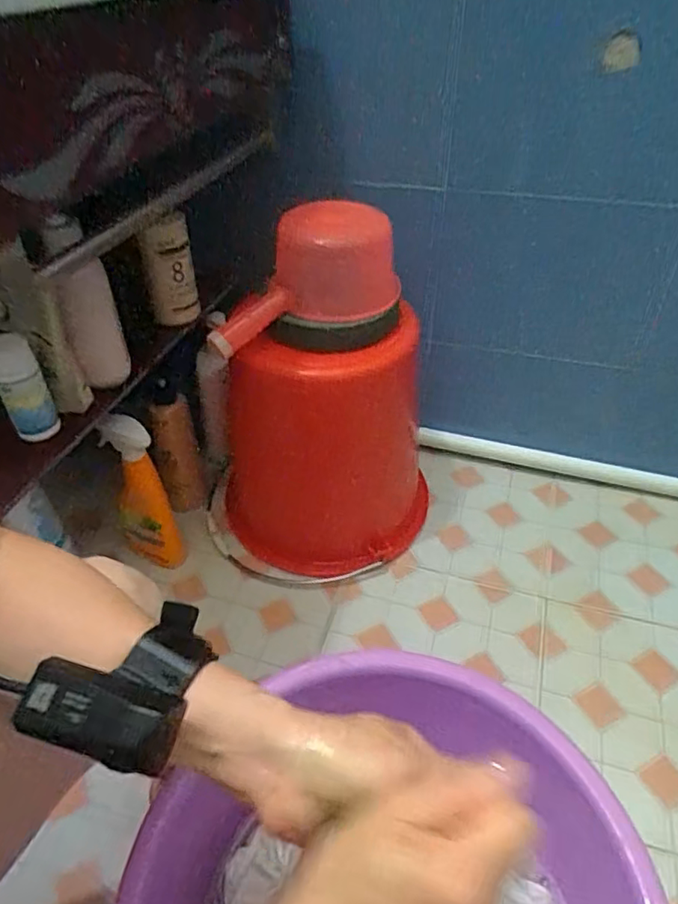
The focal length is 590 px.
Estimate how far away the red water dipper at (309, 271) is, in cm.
73.9
